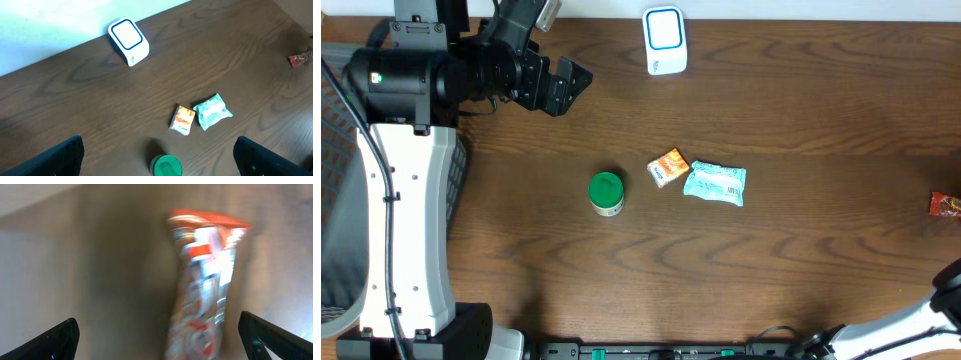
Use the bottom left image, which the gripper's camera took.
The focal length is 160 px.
approach-axis distance from fingertips to the blurred red packet at [205, 282] ... 4 centimetres.
gripper-frame in-plane fingertip move to the blurred red packet at [205, 282] ... 4 centimetres right; 1 centimetre up.
